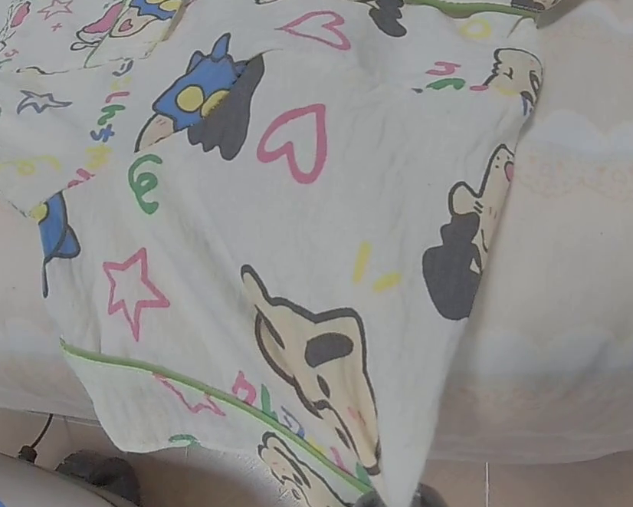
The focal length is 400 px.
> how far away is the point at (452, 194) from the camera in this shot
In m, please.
Looks like 0.098 m.
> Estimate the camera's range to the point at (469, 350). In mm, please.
Looks like 106 mm.
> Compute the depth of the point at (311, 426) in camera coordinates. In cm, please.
Its depth is about 9.4 cm.
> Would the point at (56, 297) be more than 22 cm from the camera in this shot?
No.
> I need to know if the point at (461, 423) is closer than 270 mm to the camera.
Yes.
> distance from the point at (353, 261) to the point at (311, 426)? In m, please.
My estimate is 0.043 m.
